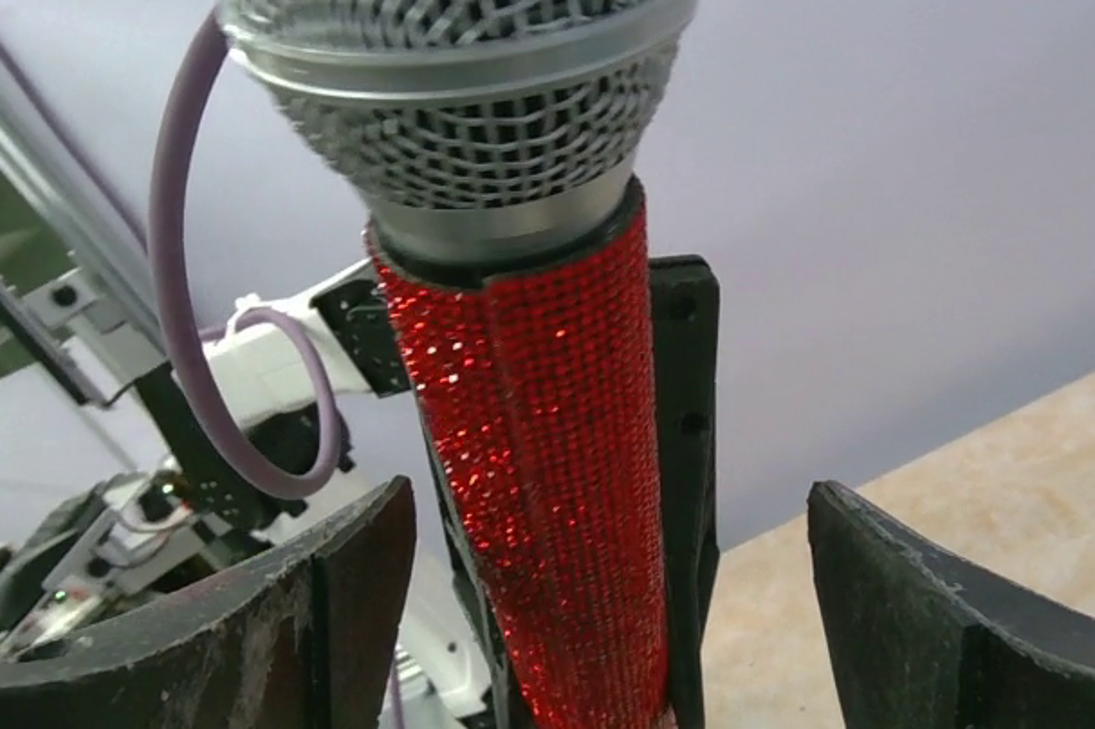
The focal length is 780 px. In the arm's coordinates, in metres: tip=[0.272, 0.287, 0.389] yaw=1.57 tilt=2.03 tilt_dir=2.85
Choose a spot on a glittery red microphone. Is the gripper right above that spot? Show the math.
Glittery red microphone: pixel (460, 65)
Where the gripper would land: (649, 552)
Error right in the image ≈ 0.025 m, after correcting for the viewing angle (in raw pixels, the point is left of the landing spot)
Error up in the image ≈ -0.057 m, after correcting for the viewing angle (in raw pixels, the point is above the landing spot)
Image right, in the arm's axes = (cos(yaw), sin(yaw)) = (cos(1.57), sin(1.57)) = (0.001, 1.000)
Image up, in the arm's axes = (-sin(yaw), cos(yaw)) = (-1.000, 0.001)
Move = error right * image right + error up * image up = 0.025 * (0.001, 1.000) + (-0.057) * (-1.000, 0.001) = (0.057, 0.025) m
Target = tip + move = (0.272, 0.287) + (0.057, 0.025) = (0.329, 0.312) m
Length of the move = sqrt(0.057^2 + 0.025^2) = 0.062 m
Lined up (within 0.02 m)? 0.062 >= 0.02, so no
